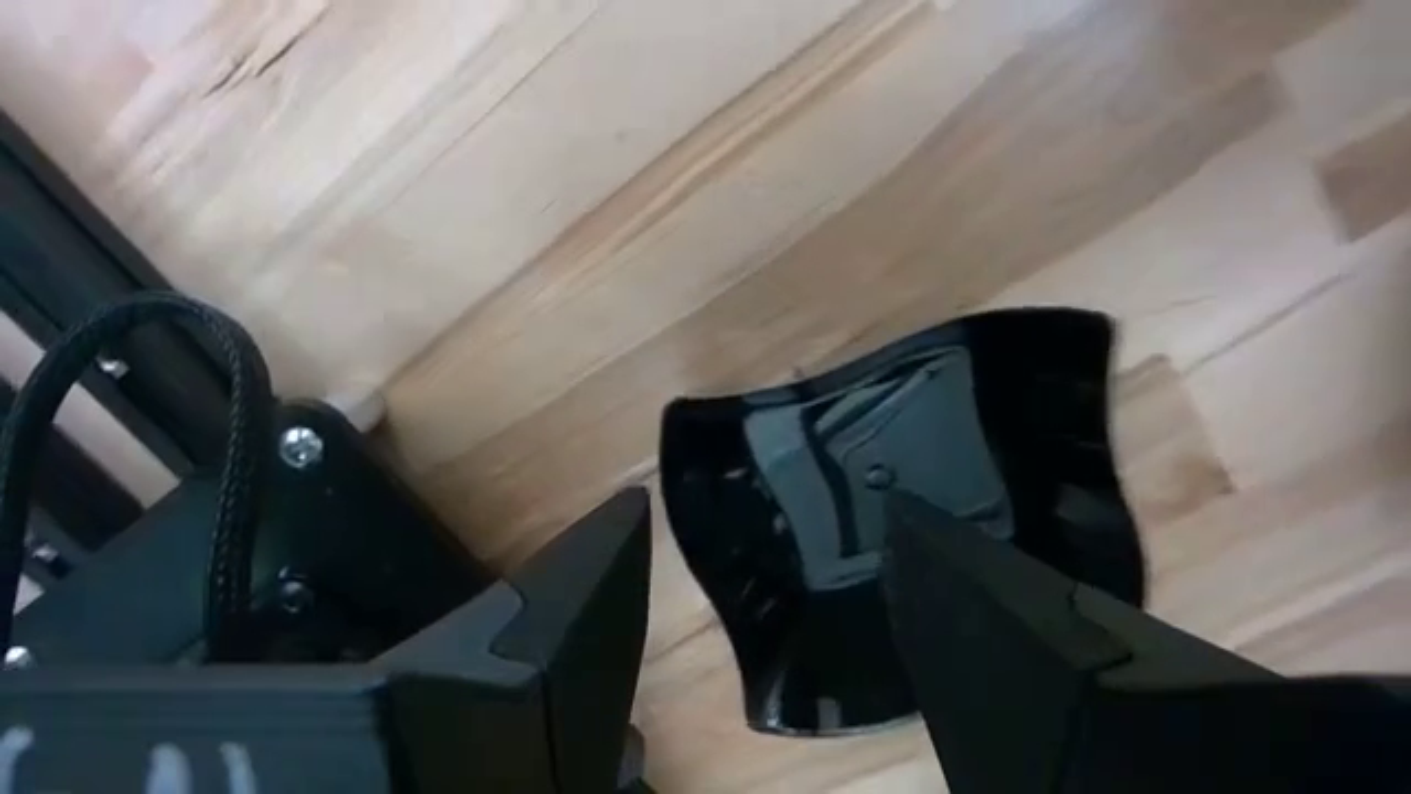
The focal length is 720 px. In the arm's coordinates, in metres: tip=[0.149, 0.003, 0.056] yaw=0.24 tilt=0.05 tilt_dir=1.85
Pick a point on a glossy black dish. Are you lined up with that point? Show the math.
Glossy black dish: pixel (761, 470)
Where the gripper would land: (757, 422)
Error right in the picture ≈ 0.001 m
Error up in the picture ≈ -0.012 m
Picture right, in the arm's axes = (cos(yaw), sin(yaw)) = (cos(0.24), sin(0.24)) = (0.971, 0.238)
Picture up, in the arm's axes = (-sin(yaw), cos(yaw)) = (-0.238, 0.971)
Move = error right × picture right + error up × picture up = 0.001 × (0.971, 0.238) + (-0.012) × (-0.238, 0.971) = (0.004, -0.011) m
New position = tip + move = (0.149, 0.003) + (0.004, -0.011) = (0.153, -0.008) m
Distance to move = √(0.004² + (-0.011)²) = 0.012 m
Lined up (within 0.02 m)? 0.012 < 0.02, so yes
